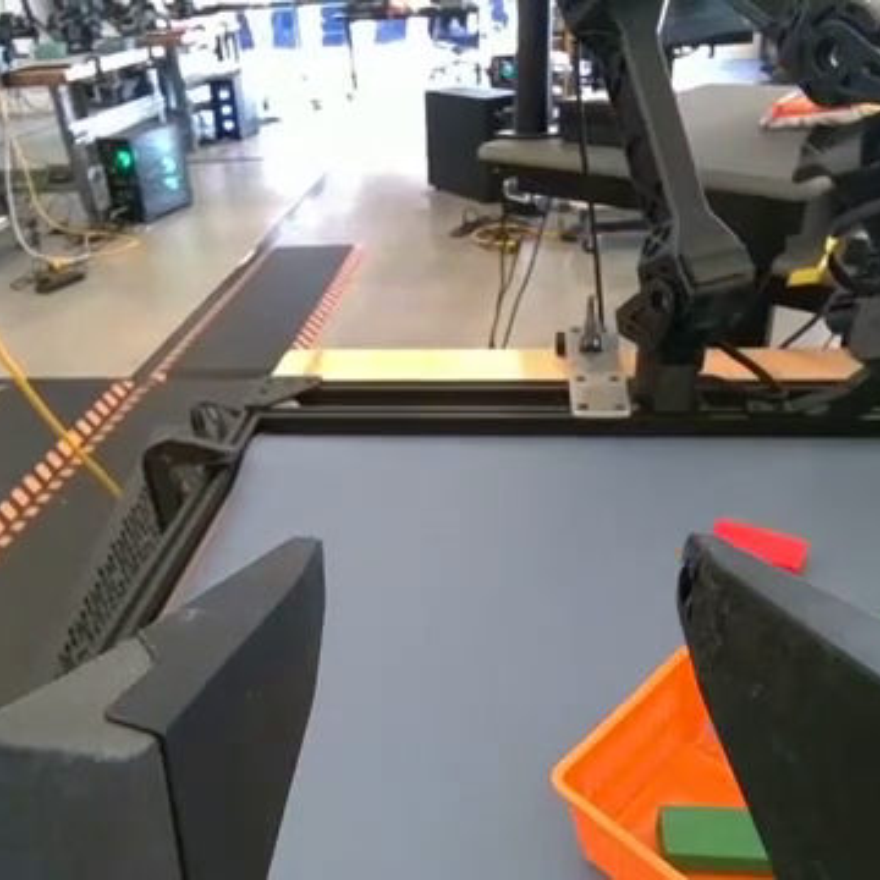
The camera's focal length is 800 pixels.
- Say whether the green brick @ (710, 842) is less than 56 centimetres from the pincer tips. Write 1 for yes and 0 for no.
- 1
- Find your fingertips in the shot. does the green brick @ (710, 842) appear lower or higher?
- lower
